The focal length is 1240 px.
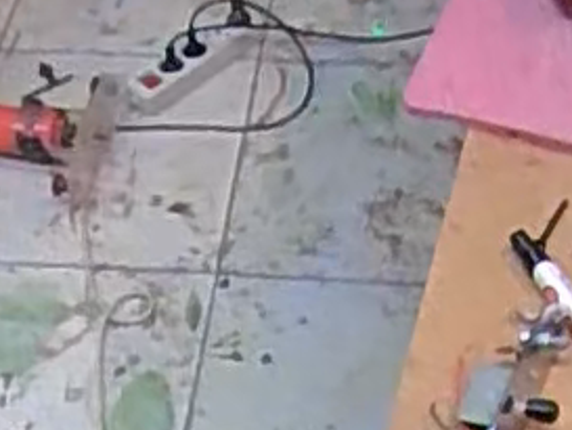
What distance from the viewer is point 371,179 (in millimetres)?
1632

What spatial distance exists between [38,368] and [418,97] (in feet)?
2.82

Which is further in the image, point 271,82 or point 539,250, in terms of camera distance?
point 271,82

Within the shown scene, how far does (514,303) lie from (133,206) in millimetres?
1038

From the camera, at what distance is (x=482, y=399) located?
62.0 centimetres

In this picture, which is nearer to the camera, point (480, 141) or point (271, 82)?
point (480, 141)

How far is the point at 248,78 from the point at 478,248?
1076 mm

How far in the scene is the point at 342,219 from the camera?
1598 millimetres

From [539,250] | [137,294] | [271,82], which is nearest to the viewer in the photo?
[539,250]

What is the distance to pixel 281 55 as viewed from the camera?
175.2cm

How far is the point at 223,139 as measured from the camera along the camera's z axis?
170.1 cm

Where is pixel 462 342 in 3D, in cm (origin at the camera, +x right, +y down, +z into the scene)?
(9.3, 6.8, 65.1)

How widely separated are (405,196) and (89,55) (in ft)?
1.76

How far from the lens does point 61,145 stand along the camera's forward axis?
1.66 m

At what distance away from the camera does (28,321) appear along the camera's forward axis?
1549 millimetres

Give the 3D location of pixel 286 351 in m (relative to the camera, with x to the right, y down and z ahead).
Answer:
(0.000, 0.164, 1.498)

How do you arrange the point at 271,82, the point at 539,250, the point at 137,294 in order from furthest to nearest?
1. the point at 271,82
2. the point at 137,294
3. the point at 539,250

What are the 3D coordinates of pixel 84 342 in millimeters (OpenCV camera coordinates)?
(-239, 152, 1499)

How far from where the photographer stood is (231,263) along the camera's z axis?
158.2cm

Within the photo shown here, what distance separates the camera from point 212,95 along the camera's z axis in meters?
1.72

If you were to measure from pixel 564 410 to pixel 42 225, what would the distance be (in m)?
1.12

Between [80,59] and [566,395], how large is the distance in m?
1.35
